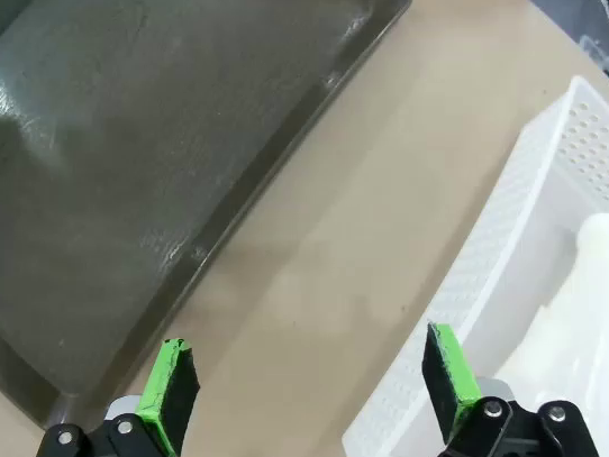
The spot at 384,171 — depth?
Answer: approximately 10.4 in
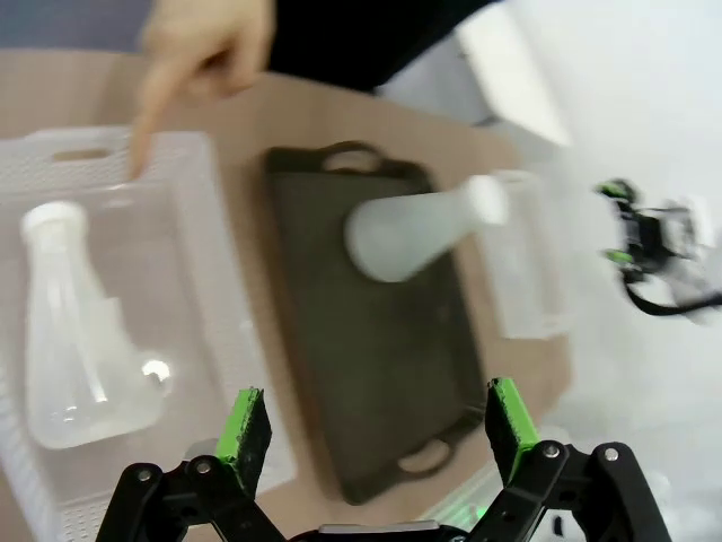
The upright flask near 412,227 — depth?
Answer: approximately 16.4 in
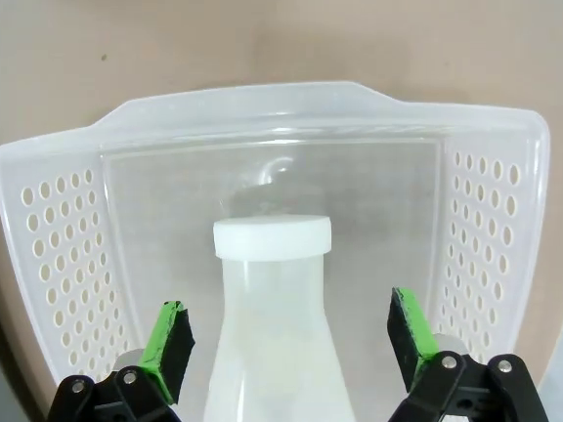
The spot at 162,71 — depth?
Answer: approximately 6.8 in
